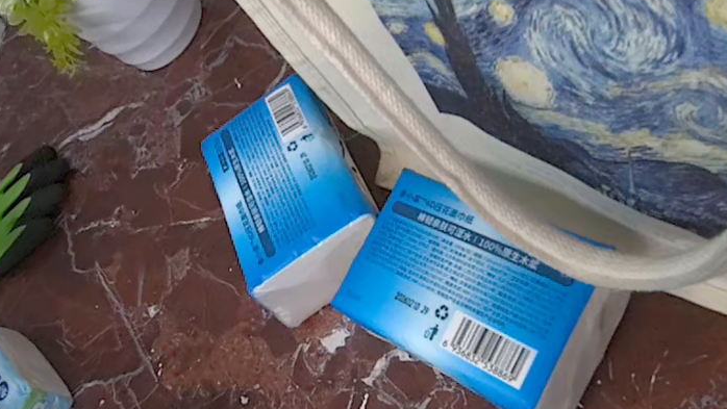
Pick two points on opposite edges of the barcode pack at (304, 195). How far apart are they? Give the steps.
True size: about 9.0 cm
Edge pixels: (230, 233), (354, 171)
Size in pixels = sqrt((354 - 230)^2 + (233 - 171)^2) = 139 px
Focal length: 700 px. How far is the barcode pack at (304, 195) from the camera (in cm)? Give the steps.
Depth = focal length * true size / size in pixels = 700 * 9.0 / 139 = 45.3 cm
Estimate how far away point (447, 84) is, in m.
0.384
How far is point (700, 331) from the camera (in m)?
0.376
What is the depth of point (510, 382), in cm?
34.1
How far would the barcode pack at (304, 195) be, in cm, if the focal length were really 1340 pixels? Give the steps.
Depth = focal length * true size / size in pixels = 1340 * 9.0 / 139 = 86.8 cm
